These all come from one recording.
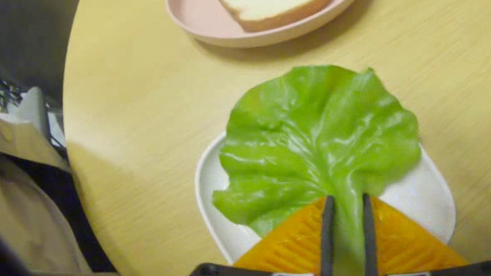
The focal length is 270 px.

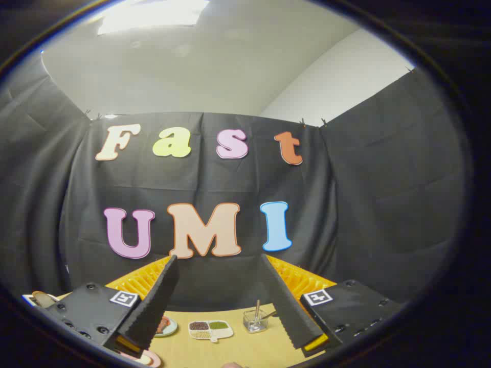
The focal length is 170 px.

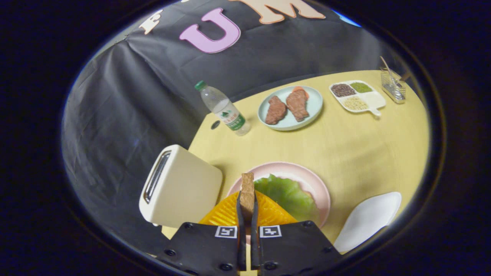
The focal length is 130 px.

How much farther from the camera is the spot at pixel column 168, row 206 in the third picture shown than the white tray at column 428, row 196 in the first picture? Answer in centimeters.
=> 5.2 centimetres
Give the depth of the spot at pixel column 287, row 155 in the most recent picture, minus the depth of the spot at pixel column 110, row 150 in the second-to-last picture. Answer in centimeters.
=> -39.7 centimetres
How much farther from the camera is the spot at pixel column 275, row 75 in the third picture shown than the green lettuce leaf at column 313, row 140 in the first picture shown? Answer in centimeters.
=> 37.0 centimetres
